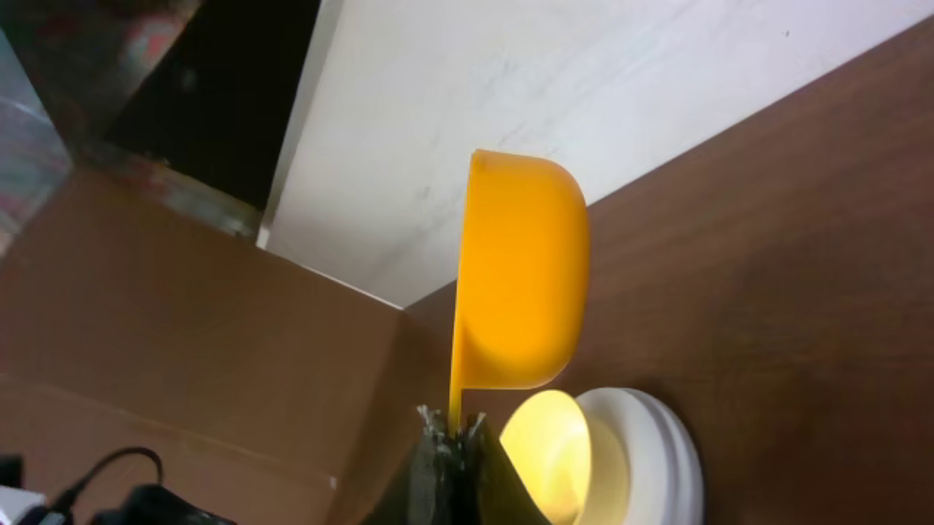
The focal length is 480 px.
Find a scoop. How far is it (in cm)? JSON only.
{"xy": [523, 270], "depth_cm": 10.1}
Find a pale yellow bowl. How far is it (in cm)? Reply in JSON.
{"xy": [562, 446], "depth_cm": 38.6}
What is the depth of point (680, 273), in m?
0.421
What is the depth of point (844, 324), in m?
0.283
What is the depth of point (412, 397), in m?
0.861
